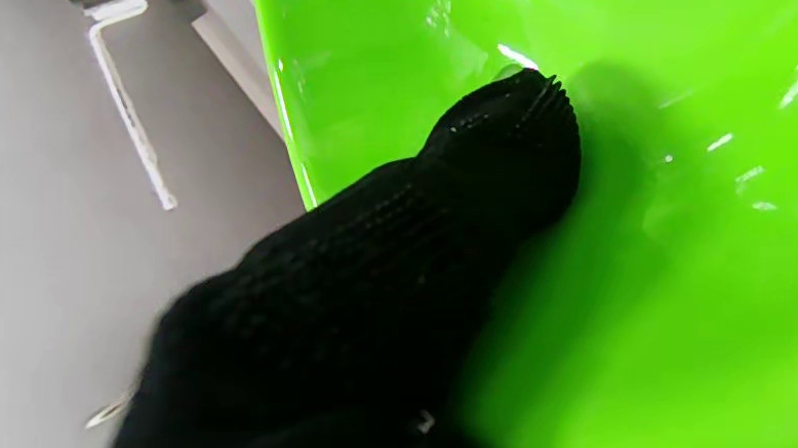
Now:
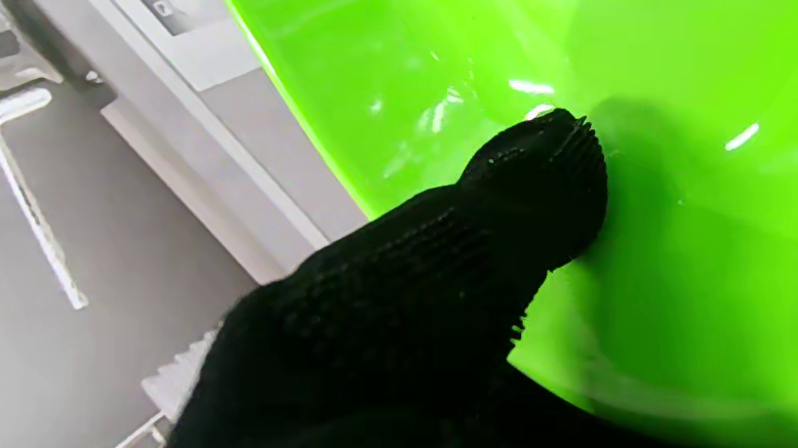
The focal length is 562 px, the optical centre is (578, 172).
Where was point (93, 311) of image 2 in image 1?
[181, 212]
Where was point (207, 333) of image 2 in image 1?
hidden
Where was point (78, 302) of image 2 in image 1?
[168, 204]
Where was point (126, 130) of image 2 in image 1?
[215, 44]
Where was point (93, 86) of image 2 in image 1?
out of view
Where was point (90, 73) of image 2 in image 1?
out of view
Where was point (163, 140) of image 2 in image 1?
[248, 56]
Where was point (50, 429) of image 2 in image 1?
[141, 317]
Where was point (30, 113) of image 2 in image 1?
[127, 19]
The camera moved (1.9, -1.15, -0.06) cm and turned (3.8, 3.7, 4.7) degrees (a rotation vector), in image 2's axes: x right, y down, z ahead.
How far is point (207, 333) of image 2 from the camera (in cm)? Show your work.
In image 1: hidden, so can't triangulate
Estimated depth ≈ 30.0 cm
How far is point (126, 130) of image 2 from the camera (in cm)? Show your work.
In image 1: (215, 44)
Lens distortion: small
Without the rotation = (215, 44) rotated by (-3.8, -3.7, -4.7) degrees = (158, 110)
Parallax in x = 158 − 126 = 32 px
Pixels from centre = 158 − 578 = -420 px
Depth = (focal length × move right − pixels from centre × move ahead) / parallax = (562 × 1.9 − (-420) × (-0.06)) / 32 = (1067.8 − 25.2) / 32 = 1042.6 / 32 = 32.6 cm
